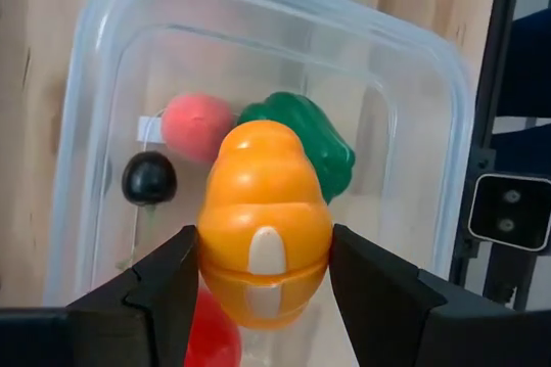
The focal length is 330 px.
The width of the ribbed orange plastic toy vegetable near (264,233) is 3.9 centimetres.
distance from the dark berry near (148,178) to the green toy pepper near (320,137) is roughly 7.5 centimetres
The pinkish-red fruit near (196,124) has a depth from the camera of 14.1 centimetres.
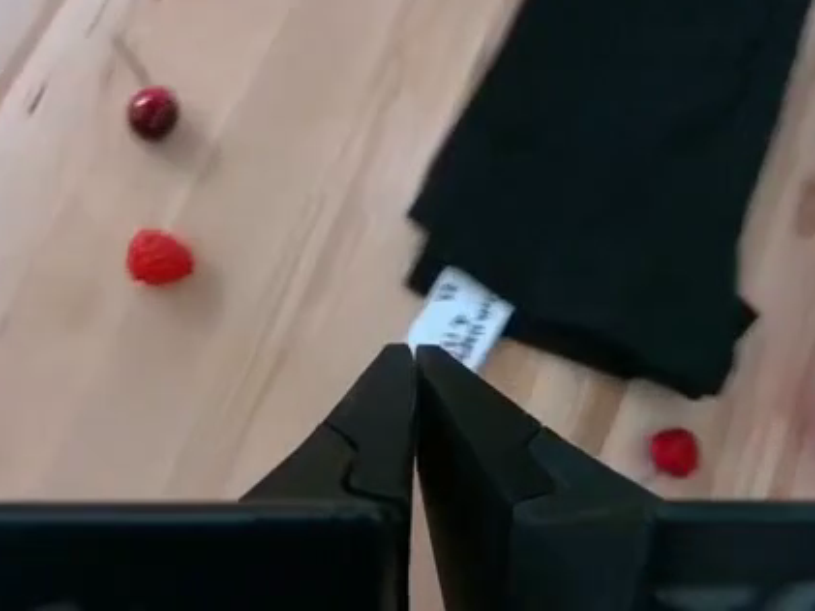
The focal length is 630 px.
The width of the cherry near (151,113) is 2.1 centimetres.
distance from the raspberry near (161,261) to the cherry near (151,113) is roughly 6.3 centimetres
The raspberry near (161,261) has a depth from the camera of 25.1 centimetres.
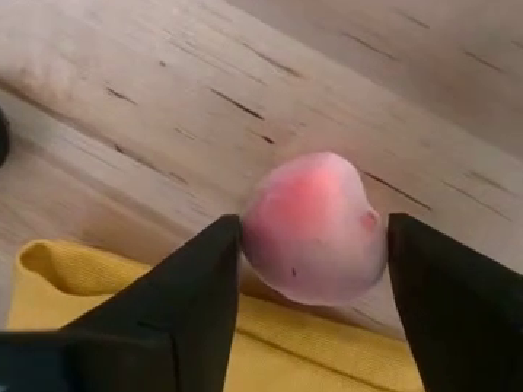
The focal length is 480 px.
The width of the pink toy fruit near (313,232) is 2.9 centimetres.
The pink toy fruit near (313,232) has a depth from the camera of 9.8 centimetres.
